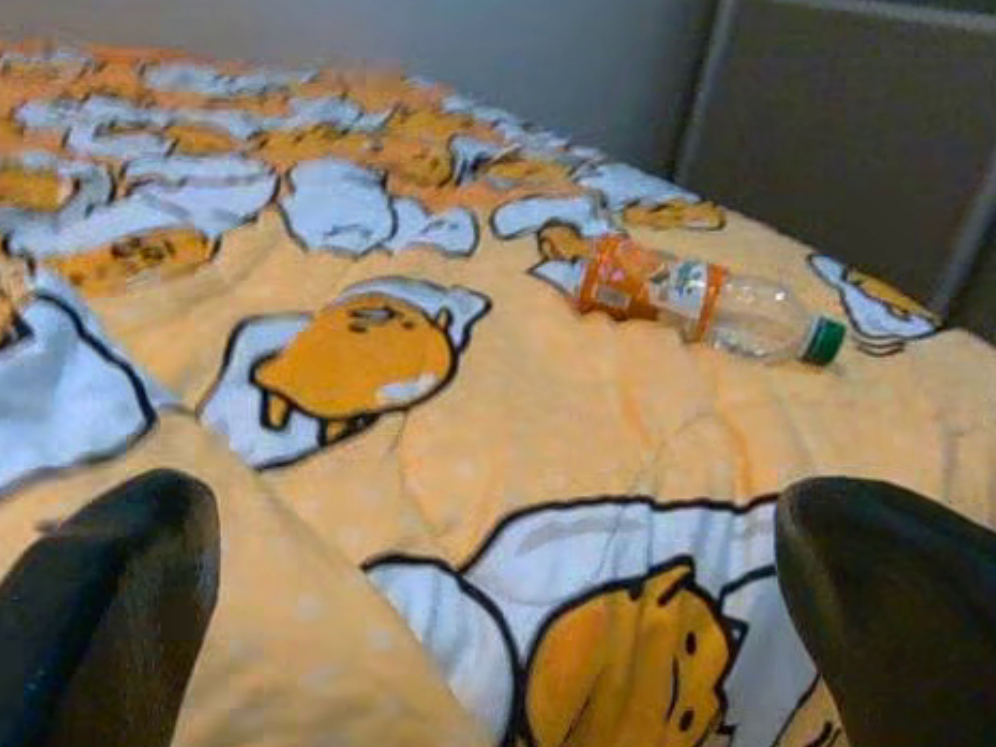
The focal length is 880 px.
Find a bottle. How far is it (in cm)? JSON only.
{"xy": [746, 315], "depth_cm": 60.1}
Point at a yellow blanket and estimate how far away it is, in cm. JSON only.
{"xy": [508, 703], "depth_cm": 39.0}
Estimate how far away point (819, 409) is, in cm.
56.1
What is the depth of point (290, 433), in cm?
44.3
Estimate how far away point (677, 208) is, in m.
0.895
